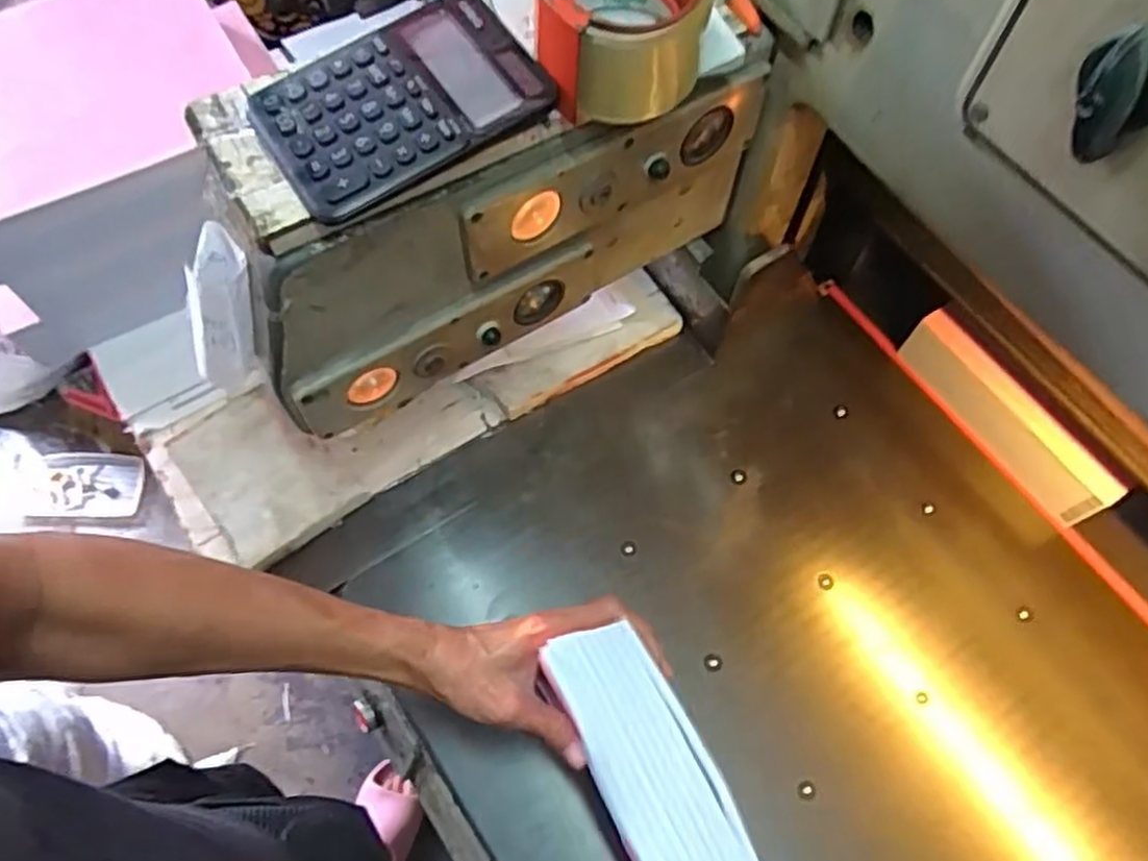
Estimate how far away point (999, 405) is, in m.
0.64
